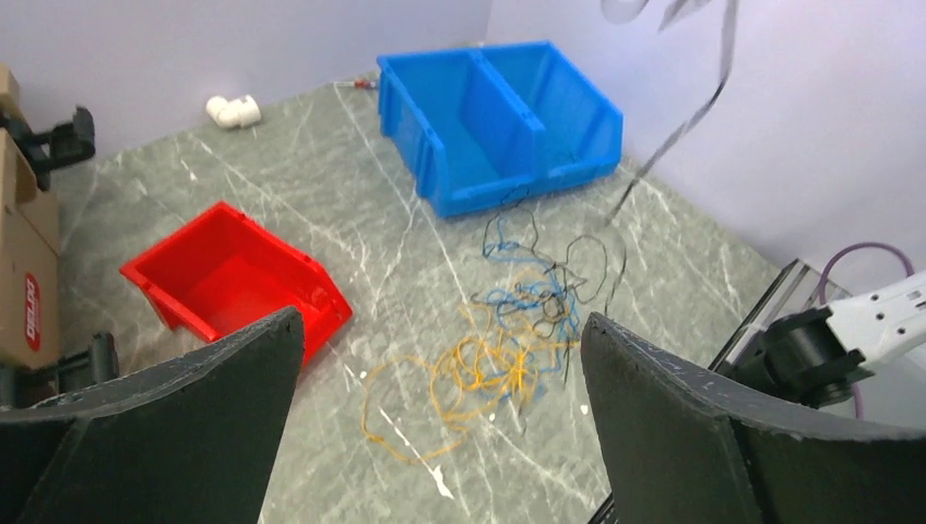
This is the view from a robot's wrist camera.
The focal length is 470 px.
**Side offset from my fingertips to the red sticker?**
36.3 centimetres left

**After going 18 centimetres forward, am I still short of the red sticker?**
no

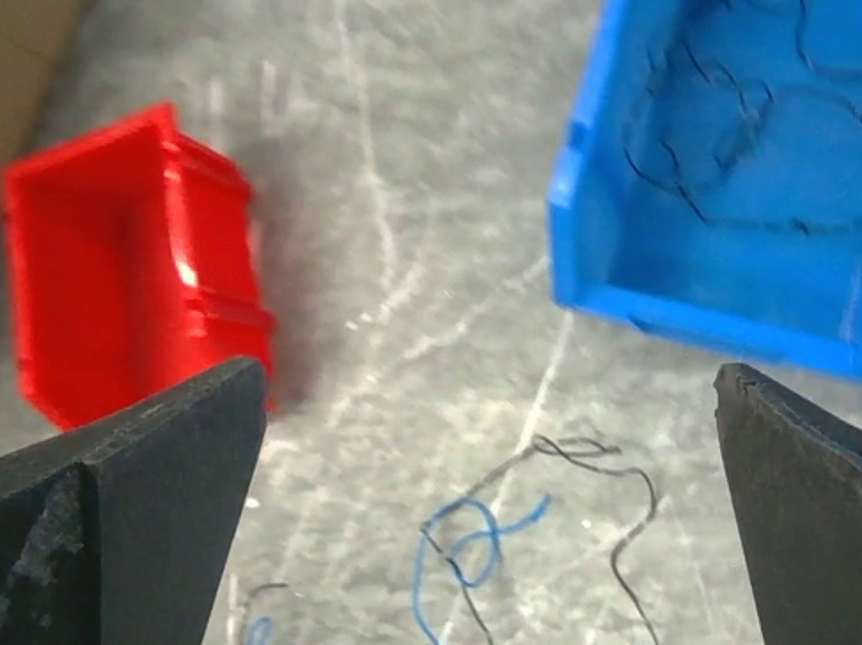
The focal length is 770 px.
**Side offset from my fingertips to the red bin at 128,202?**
25.3 centimetres left

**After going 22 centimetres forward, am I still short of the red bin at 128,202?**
yes

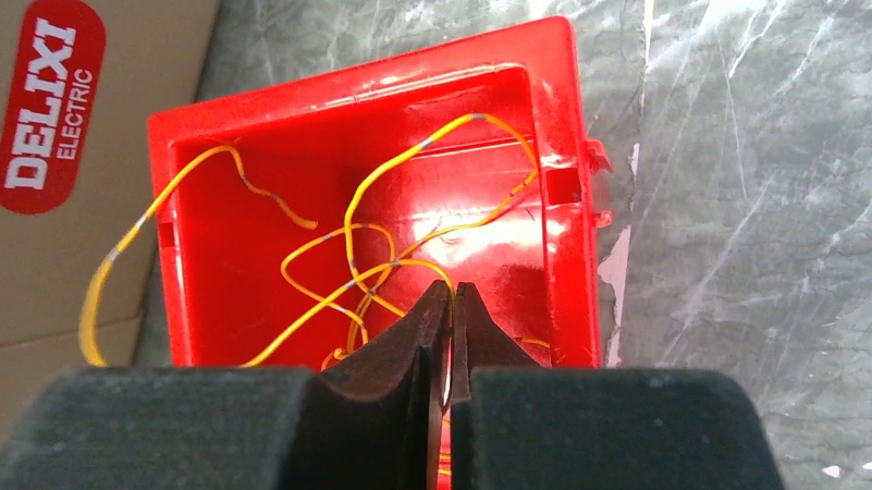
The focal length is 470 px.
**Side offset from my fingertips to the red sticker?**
13.4 centimetres left

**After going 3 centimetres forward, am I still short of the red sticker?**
yes

